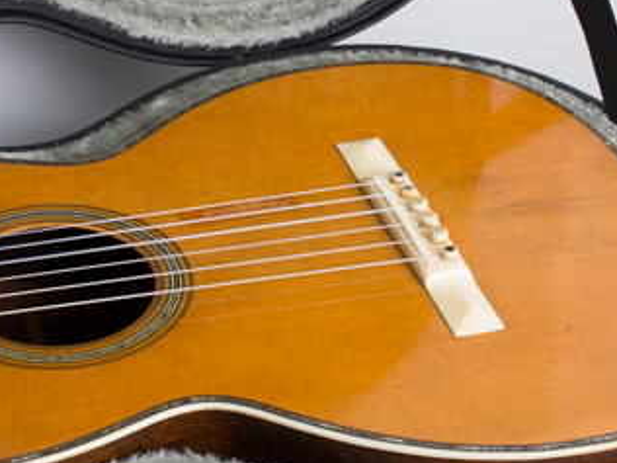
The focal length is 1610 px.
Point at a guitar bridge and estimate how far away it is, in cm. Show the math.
Pixel: (420, 239)
Edge pixels: (354, 141), (485, 333)
Size in pixels = sqrt((485 - 354)^2 + (333 - 141)^2) = 232 px
Actual size ≈ 12.0 cm
Depth = focal length * actual size / size in pixels = 1610 * 12.0 / 232 = 83.3 cm
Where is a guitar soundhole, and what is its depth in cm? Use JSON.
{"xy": [55, 288], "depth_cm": 81.1}
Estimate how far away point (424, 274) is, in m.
0.815
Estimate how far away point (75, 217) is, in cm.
85.8
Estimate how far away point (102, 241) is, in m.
0.859
